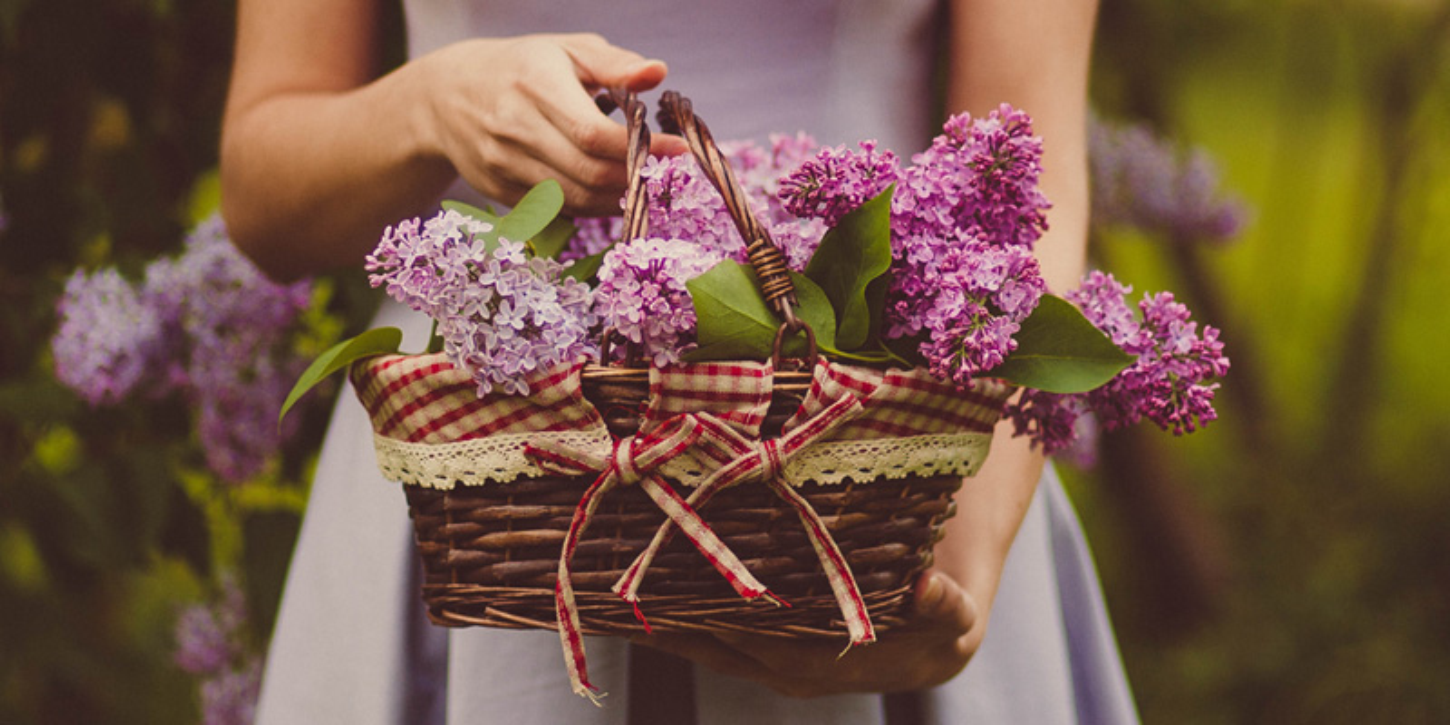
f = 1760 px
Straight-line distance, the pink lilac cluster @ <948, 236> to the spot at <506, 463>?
9.8 inches

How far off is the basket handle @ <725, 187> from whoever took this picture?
33.4 inches

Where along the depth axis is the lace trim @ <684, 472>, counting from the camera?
32.8 inches

